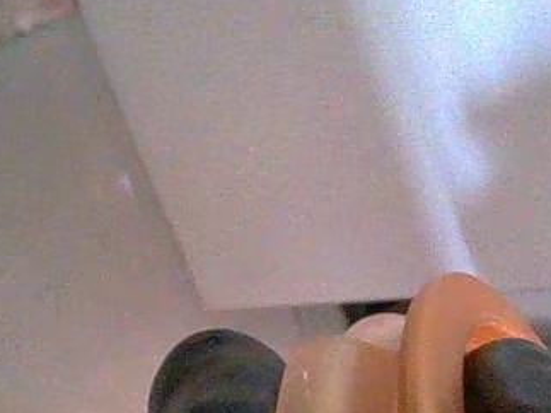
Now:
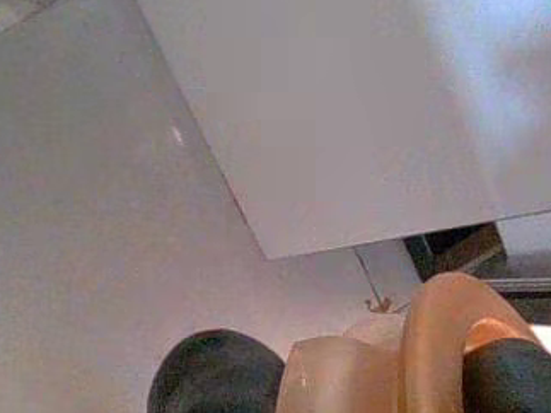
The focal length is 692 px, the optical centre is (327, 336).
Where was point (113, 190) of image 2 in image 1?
[56, 228]
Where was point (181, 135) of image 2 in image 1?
[129, 181]
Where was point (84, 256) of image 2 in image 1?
[21, 292]
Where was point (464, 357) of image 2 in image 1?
on the gripper
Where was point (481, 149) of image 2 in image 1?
[435, 228]
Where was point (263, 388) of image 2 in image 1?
on the gripper
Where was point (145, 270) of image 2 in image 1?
[83, 310]
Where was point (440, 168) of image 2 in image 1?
[394, 241]
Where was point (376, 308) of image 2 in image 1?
hidden
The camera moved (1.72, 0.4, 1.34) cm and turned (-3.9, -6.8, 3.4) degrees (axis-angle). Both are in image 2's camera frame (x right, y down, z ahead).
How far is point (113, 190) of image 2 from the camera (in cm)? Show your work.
In image 1: (56, 228)
Lens distortion: small
With the camera's turn undone = (56, 228) rotated by (3.9, 6.8, -3.4) degrees = (137, 198)
Shift in x = 137 - 113 = 24 px
Pixels from centre = 137 - 327 = -190 px
Depth = (focal length · move right - pixels from centre · move ahead) / shift = (692 · 1.72 - (-190) · 1.34) / 24 = (1190.24 - (-254.6)) / 24 = 1444.84 / 24 = 60.2 cm
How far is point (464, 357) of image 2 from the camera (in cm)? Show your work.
In image 1: it moves with the camera, so can't triangulate
Estimated depth ≈ 8.5 cm
